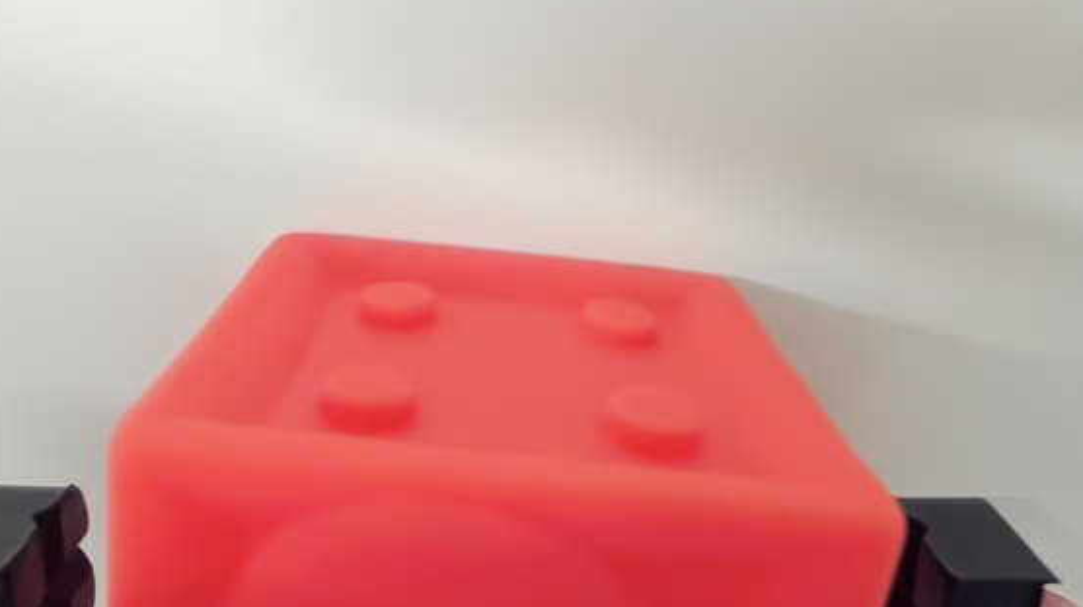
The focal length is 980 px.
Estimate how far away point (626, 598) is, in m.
0.07
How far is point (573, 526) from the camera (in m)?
0.07
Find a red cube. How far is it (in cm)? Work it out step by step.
Pixel: (435, 485)
Edges: (112, 479), (875, 479)
Size in pixels = 875 - 112 = 763 px
True size ~ 5.3 cm
Distance = focal length * true size / size in pixels = 980 * 5.3 / 763 = 6.8 cm
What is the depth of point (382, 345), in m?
0.09
